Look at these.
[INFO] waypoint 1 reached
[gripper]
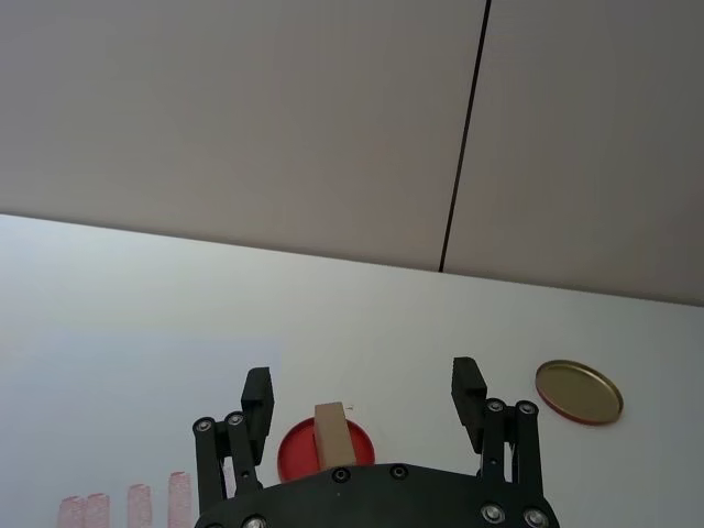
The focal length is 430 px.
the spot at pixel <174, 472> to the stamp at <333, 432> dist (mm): 128
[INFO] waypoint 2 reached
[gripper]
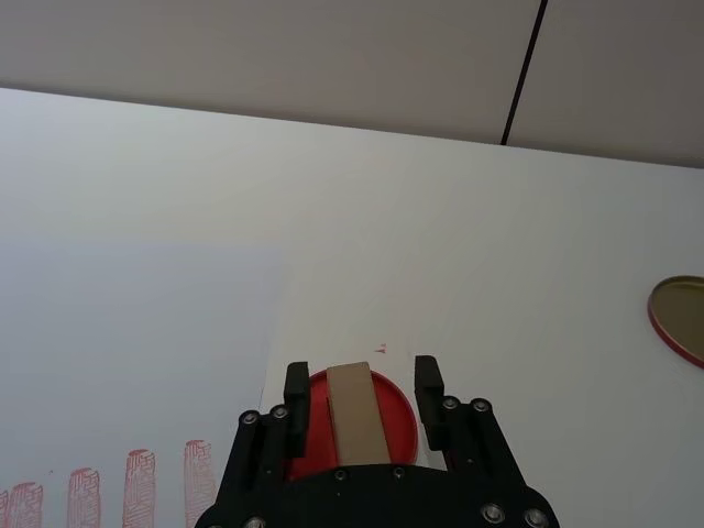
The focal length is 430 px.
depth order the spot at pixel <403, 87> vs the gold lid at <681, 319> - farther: spot at pixel <403, 87>
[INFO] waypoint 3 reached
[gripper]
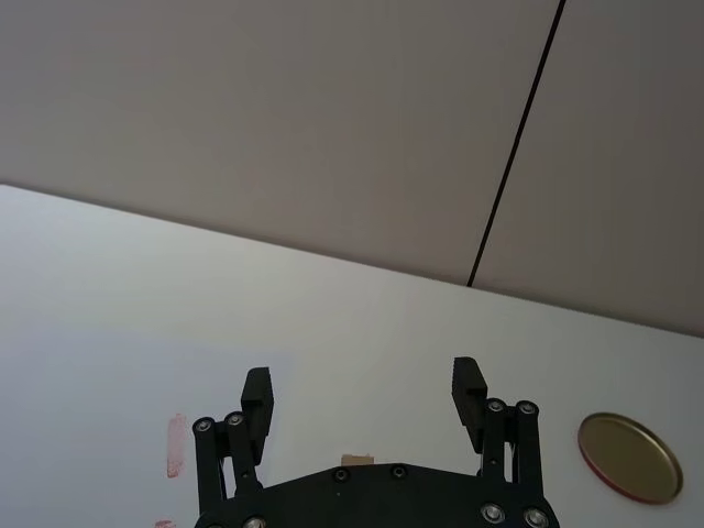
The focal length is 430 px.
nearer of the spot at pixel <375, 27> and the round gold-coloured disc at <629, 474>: round gold-coloured disc at <629, 474>
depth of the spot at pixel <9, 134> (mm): 500
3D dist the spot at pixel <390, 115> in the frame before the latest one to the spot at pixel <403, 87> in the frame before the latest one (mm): 29
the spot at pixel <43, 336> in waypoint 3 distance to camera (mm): 350
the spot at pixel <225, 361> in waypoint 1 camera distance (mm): 386
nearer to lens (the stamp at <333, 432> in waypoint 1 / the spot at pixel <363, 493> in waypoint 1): spot at pixel <363, 493> in waypoint 1
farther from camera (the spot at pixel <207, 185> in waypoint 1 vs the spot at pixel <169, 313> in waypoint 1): spot at pixel <207, 185> in waypoint 1
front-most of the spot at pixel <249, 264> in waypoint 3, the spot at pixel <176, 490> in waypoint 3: spot at pixel <176, 490> in waypoint 3
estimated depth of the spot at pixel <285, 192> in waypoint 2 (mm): 346
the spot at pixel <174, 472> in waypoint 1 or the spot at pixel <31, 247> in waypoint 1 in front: spot at pixel <174, 472> in waypoint 1
